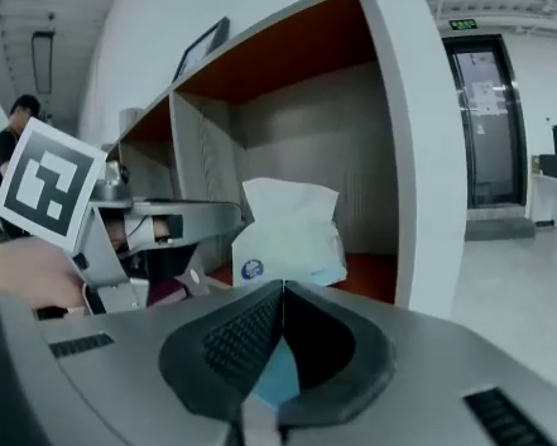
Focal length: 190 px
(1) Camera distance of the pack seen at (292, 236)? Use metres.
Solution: Roughly 0.213 m
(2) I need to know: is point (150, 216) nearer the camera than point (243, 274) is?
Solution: Yes
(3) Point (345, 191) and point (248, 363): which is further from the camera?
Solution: Point (345, 191)
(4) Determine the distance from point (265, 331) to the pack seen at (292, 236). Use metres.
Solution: Roughly 0.124 m
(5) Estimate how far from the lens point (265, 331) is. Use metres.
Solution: Roughly 0.099 m
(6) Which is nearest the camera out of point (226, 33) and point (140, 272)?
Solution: Point (140, 272)
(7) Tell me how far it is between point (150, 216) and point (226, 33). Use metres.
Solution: Roughly 0.381 m
